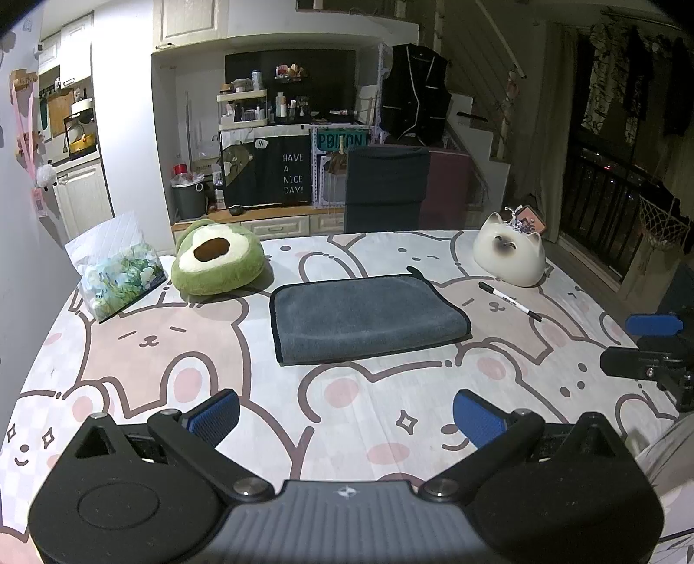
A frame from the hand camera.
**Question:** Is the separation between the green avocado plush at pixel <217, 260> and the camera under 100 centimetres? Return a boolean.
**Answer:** True

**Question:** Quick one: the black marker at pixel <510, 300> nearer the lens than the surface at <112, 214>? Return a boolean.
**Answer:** True

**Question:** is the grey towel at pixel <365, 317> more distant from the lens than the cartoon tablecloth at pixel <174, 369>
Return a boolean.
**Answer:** True

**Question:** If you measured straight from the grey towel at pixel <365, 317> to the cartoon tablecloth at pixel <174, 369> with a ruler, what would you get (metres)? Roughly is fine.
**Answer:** I'd say 0.31 metres.

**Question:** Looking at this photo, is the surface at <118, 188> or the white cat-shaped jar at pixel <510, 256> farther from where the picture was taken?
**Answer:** That would be the surface at <118, 188>.

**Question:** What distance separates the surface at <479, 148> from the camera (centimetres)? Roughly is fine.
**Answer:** Around 209 centimetres.

